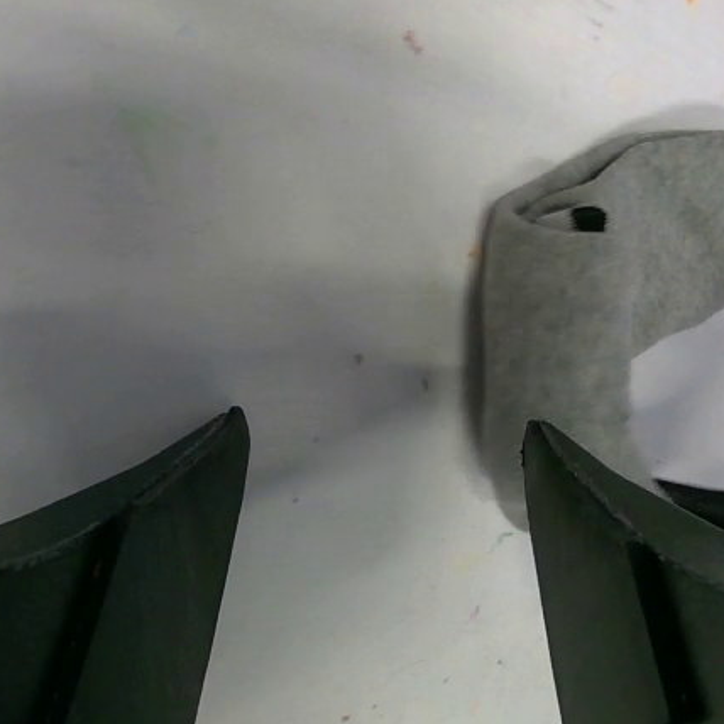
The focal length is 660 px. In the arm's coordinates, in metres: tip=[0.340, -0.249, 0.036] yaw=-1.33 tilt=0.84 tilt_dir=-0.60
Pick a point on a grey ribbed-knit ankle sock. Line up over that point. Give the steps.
Grey ribbed-knit ankle sock: at (619, 256)
Where the gripper would land: (327, 395)
Gap right in the image ≈ 0.072 m
Gap up in the image ≈ 0.032 m
Image right, in the arm's axes = (cos(yaw), sin(yaw)) = (cos(-1.33), sin(-1.33)) = (0.238, -0.971)
Image up, in the arm's axes = (-sin(yaw), cos(yaw)) = (0.971, 0.238)
Move = gap right × image right + gap up × image up = 0.072 × (0.238, -0.971) + 0.032 × (0.971, 0.238) = (0.048, -0.062) m
Goal = tip + move = (0.340, -0.249) + (0.048, -0.062) = (0.388, -0.311) m
Distance to move = √(0.048² + (-0.062)²) = 0.078 m
Lined up before the move (within 0.02 m)? 0.078 ≥ 0.02, so no
